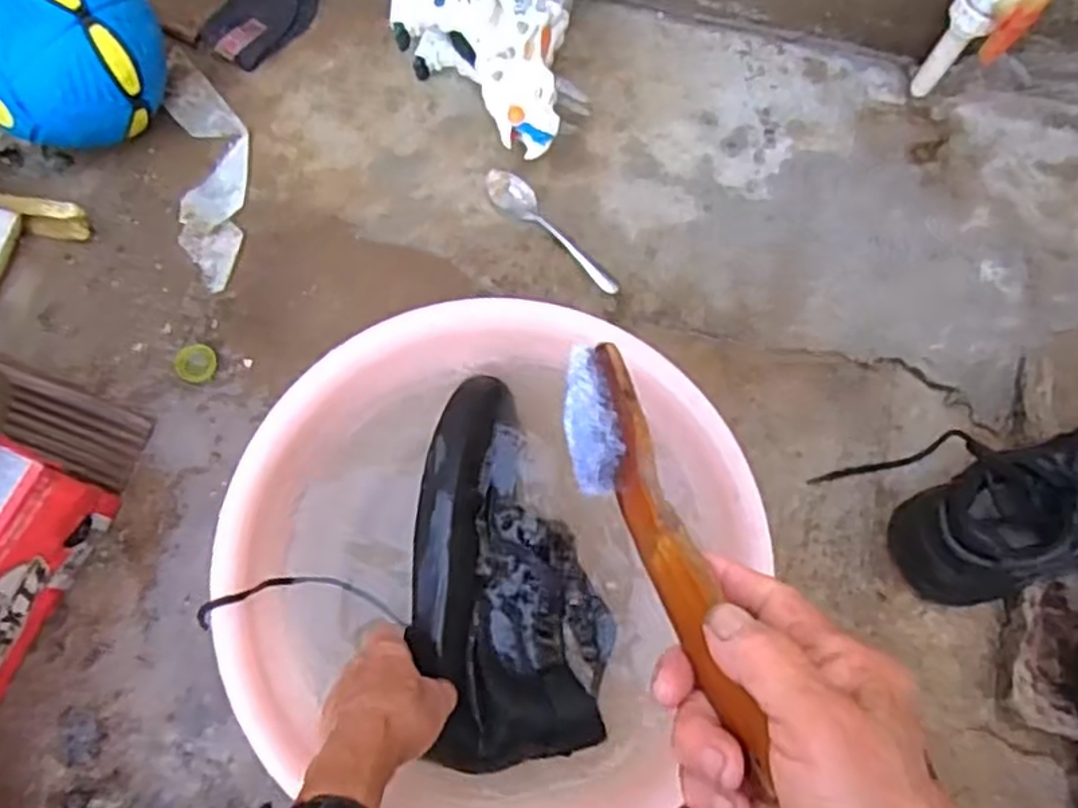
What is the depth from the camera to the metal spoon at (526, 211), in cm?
76.5
